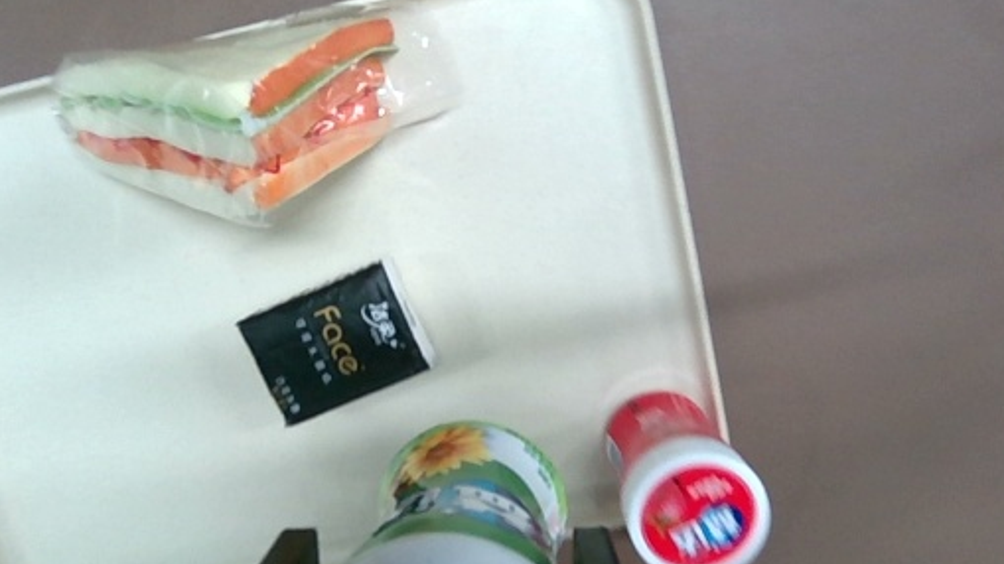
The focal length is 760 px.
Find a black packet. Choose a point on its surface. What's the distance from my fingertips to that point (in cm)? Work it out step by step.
Where the fingertips would meet: pixel (450, 558), depth ≈ 15.5 cm
Black packet: pixel (342, 340), depth ≈ 33.8 cm
Ahead = object depth − fingertip depth = 33.8 − 15.5 = 18.3 cm
Right of the fingertips ≈ -5.9 cm
Down from the fingertips ≈ -3.4 cm
Distance = √(ahead² + right² + down²) = √(18.3² + (-5.9)² + (-3.4)²) = 19.5 cm
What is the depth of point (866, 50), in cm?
34.1
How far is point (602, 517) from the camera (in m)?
0.383
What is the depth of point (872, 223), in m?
0.356
